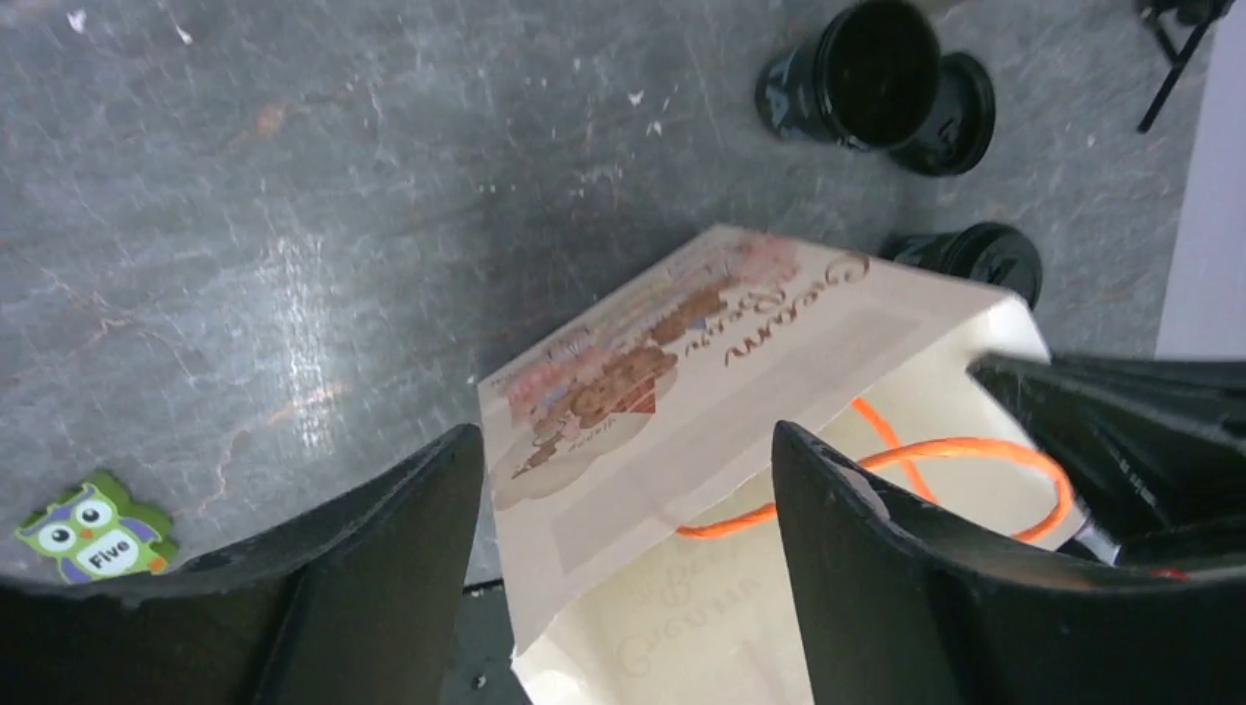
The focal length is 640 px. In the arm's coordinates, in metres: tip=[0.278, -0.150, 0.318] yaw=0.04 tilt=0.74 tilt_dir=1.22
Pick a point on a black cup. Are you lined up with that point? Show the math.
Black cup: at (850, 116)
Where the gripper would land if lowered straight down: (481, 293)
Offset right in the picture ≈ 0.237 m
Offset up in the picture ≈ 0.115 m
Picture right, in the arm's axes = (cos(yaw), sin(yaw)) = (cos(0.04), sin(0.04)) = (0.999, 0.040)
Picture up, in the arm's axes = (-sin(yaw), cos(yaw)) = (-0.040, 0.999)
Move = offset right × picture right + offset up × picture up = 0.237 × (0.999, 0.040) + 0.115 × (-0.040, 0.999) = (0.232, 0.124) m
New position = tip + move = (0.278, -0.150) + (0.232, 0.124) = (0.510, -0.026) m
Length of the move = √(0.232² + 0.124²) = 0.263 m
Lined up (within 0.02 m)? 0.263 ≥ 0.02, so no
